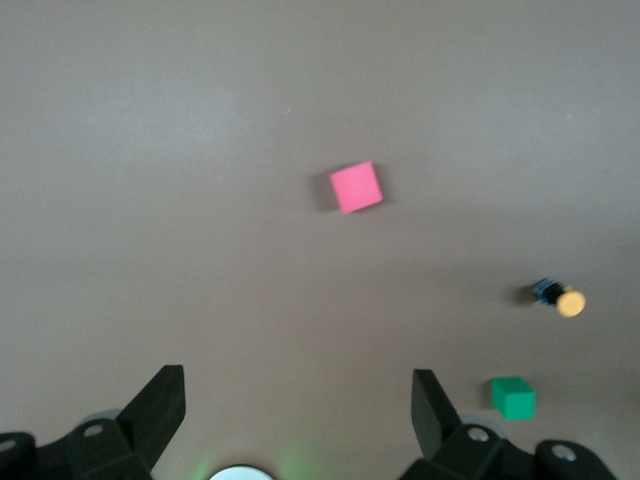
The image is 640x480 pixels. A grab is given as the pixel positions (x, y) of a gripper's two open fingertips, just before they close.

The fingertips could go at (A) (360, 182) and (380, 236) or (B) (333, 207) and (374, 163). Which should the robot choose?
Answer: B

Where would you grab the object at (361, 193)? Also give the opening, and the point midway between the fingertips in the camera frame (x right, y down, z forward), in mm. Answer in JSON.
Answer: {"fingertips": [[329, 195], [379, 177]], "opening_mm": 80, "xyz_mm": [47, -87, 583]}

